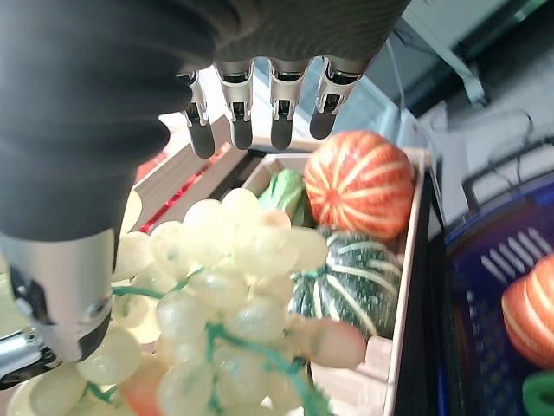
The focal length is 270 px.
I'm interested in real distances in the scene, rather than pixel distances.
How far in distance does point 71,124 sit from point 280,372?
10.7 cm

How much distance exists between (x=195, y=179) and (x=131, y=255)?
477 millimetres

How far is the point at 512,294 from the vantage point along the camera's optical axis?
1.218 feet

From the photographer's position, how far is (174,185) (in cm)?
53.6

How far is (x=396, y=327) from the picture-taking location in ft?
1.006

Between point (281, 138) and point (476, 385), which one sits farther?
point (476, 385)

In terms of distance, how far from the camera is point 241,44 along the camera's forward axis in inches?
2.64

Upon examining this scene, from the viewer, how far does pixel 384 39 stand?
0.269 feet

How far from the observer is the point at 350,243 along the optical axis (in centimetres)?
42.4

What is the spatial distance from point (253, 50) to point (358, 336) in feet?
0.389

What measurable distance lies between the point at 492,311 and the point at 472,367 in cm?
13.2

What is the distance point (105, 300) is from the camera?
0.237ft

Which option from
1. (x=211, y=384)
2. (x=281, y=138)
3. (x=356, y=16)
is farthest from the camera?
(x=281, y=138)

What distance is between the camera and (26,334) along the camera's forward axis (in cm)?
9.7

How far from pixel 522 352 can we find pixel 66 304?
1.776ft

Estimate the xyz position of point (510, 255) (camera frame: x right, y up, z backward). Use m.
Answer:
(0.385, -0.052, -0.428)

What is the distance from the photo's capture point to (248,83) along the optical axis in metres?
0.133

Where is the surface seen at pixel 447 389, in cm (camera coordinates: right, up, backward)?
(21.0, -18.9, -31.4)

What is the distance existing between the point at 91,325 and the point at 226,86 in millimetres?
111

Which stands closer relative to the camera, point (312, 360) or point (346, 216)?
point (312, 360)

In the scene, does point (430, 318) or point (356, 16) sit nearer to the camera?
point (356, 16)

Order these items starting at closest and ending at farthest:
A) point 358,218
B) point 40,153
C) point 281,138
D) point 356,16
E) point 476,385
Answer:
1. point 40,153
2. point 356,16
3. point 281,138
4. point 476,385
5. point 358,218

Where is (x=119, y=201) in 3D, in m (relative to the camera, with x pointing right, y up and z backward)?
(-0.031, 0.004, -0.062)
